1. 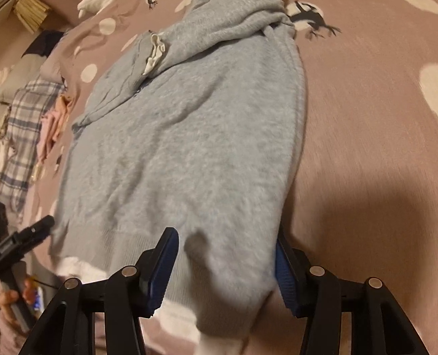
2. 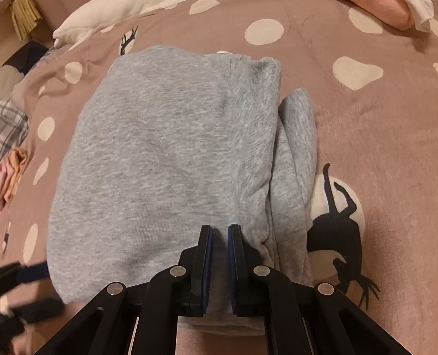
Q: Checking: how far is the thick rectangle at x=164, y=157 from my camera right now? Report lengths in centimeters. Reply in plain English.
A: It's about 13.1 centimetres away.
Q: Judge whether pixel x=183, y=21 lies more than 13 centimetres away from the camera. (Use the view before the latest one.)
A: Yes.
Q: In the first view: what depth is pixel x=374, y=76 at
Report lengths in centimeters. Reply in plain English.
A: It's roughly 10.4 centimetres from the lens.
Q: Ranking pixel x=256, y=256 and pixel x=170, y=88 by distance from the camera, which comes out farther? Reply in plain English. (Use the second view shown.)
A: Pixel x=170, y=88, I'd say.
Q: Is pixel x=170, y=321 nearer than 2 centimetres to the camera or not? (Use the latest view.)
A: No.
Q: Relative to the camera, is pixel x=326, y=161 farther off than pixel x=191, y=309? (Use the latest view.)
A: Yes.
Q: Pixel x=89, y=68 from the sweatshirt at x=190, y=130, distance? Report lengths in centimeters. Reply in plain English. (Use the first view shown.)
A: My estimate is 63.0 centimetres.
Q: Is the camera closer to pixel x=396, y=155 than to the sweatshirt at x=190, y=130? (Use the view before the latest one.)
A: Yes.
